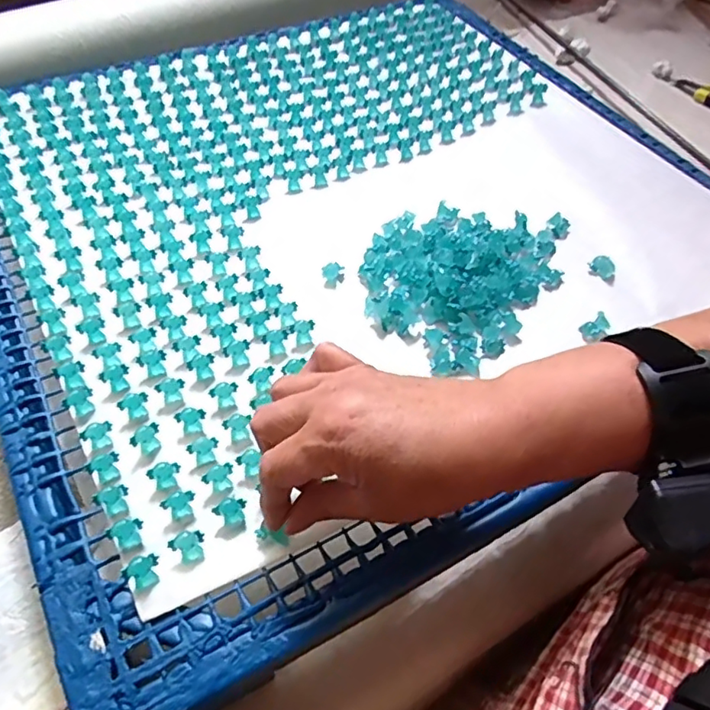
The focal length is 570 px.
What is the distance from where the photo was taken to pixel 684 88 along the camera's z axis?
2.446 feet

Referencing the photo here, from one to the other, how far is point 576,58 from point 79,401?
75.4 cm

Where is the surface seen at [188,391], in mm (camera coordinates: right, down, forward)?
(-110, 25, 381)

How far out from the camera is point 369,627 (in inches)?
13.34

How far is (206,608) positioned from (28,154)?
437 millimetres

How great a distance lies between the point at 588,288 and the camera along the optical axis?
1.450ft

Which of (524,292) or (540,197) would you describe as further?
(540,197)

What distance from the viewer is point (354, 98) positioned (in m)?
0.608

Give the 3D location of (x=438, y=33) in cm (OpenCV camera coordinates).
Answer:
(9.9, -37.5, 68.0)

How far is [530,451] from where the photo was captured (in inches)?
10.00

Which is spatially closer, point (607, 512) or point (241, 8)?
point (607, 512)

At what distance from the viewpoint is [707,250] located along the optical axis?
0.456 metres

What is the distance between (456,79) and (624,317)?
354 millimetres

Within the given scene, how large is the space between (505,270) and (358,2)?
1.726ft

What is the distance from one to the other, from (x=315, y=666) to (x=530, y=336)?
26.4 cm

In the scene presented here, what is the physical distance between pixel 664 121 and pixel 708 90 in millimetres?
133

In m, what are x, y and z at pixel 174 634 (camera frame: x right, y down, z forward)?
(-0.091, 0.143, 0.286)

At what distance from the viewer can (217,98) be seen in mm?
593

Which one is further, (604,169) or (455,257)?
(604,169)

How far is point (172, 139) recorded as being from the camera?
21.67 inches

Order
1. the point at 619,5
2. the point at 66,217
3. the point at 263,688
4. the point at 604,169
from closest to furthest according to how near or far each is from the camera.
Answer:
1. the point at 263,688
2. the point at 66,217
3. the point at 604,169
4. the point at 619,5

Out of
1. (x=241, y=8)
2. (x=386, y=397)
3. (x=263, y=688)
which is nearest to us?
(x=386, y=397)

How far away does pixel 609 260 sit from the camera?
17.64 inches
